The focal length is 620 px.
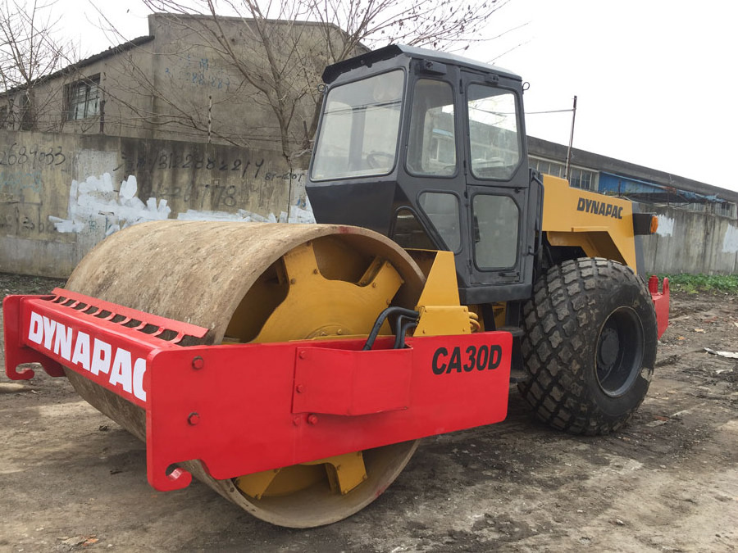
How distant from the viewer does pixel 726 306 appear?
40.4ft

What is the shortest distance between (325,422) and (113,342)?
92 cm

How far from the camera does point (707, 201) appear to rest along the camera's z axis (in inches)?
816

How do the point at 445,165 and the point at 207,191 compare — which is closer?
the point at 445,165

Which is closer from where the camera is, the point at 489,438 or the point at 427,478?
the point at 427,478

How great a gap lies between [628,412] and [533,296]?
1104 mm

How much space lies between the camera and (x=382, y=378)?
8.67 feet

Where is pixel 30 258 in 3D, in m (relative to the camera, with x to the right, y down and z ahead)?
(-5.12, -0.27, 9.34)

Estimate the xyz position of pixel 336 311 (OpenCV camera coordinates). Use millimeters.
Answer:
(-150, 163, 2857)

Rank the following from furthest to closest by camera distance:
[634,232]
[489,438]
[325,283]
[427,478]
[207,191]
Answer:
[207,191] → [634,232] → [489,438] → [427,478] → [325,283]

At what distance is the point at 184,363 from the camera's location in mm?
2158

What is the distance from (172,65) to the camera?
1260cm

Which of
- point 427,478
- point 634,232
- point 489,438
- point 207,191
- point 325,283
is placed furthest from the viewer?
point 207,191

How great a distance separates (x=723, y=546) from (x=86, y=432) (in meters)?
3.54

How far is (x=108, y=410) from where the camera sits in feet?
10.0

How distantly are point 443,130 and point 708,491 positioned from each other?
2.49 m

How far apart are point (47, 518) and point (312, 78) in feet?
30.6

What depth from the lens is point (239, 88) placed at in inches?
494

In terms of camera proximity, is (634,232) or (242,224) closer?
(242,224)

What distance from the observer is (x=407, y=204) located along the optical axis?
338cm

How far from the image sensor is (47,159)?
9.29m

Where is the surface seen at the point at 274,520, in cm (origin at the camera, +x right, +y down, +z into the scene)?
(-40, 102, 257)

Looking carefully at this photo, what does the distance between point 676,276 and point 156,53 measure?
550 inches
